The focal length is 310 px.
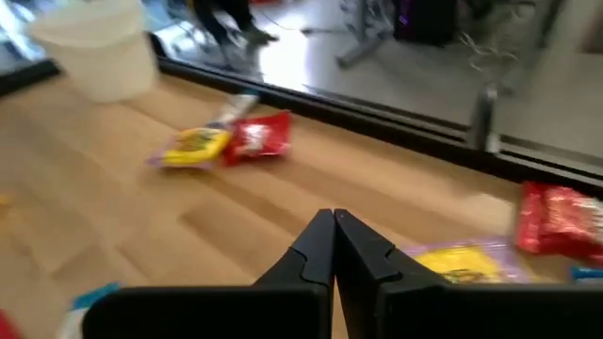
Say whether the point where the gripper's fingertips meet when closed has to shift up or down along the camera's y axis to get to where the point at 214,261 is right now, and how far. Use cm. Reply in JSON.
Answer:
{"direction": "down", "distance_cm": 5.1}

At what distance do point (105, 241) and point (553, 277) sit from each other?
335 mm

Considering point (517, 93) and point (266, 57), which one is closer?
point (517, 93)

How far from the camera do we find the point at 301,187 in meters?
0.280

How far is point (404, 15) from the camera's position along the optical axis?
2.566 meters

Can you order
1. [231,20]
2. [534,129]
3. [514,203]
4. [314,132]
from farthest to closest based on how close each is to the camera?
[231,20] → [534,129] → [314,132] → [514,203]

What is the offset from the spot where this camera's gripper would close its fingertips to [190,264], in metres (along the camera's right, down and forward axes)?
(-0.100, 0.054, 0.124)

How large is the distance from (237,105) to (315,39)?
286.9 cm

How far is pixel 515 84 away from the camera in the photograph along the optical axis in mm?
1992

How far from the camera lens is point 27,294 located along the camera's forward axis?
22.9 cm

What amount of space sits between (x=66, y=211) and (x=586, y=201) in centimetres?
43.9

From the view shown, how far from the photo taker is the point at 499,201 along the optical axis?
9.55 inches

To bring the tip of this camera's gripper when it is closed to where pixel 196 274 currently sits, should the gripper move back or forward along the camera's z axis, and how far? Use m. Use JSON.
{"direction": "forward", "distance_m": 0.116}

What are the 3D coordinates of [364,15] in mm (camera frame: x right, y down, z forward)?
(466, -1276, 2520)

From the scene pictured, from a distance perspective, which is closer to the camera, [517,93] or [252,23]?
[517,93]

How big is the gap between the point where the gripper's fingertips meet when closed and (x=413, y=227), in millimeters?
146

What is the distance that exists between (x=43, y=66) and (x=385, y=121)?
2.120 ft

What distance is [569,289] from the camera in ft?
0.115

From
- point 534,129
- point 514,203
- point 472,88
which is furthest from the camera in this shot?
point 472,88

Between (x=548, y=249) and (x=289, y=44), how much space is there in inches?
119.77

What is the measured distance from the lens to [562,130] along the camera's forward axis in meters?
1.605

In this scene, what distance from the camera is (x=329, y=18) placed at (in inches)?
131.05

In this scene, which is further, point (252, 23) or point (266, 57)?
point (252, 23)

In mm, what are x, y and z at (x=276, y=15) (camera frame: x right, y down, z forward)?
(-371, -1838, 3630)

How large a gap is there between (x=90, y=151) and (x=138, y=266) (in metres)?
0.210

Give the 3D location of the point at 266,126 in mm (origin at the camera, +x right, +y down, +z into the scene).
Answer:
(-47, -49, 346)

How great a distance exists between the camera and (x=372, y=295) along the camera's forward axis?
0.206 ft
